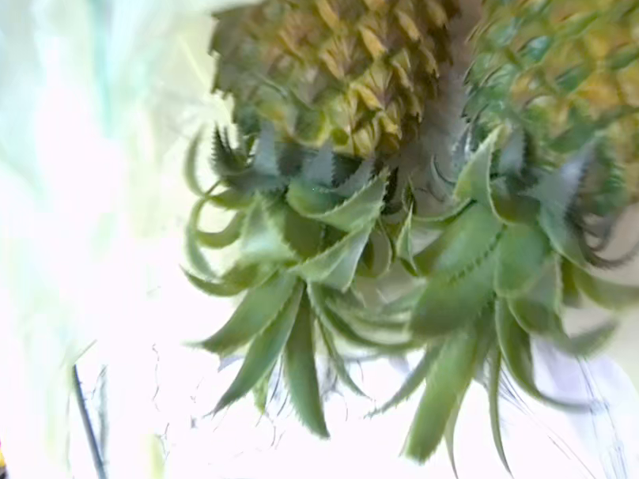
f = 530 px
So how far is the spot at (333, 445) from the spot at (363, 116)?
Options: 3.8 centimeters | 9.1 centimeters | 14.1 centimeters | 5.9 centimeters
14.1 centimeters
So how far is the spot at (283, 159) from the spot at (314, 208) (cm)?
2.1 centimeters.
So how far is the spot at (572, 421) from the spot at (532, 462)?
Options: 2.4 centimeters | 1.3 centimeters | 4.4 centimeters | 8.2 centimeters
2.4 centimeters
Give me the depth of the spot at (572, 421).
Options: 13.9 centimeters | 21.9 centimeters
21.9 centimeters
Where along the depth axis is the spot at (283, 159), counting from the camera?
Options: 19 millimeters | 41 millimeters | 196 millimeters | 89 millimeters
196 millimeters
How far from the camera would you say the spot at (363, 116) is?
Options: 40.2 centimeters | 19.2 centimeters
19.2 centimeters
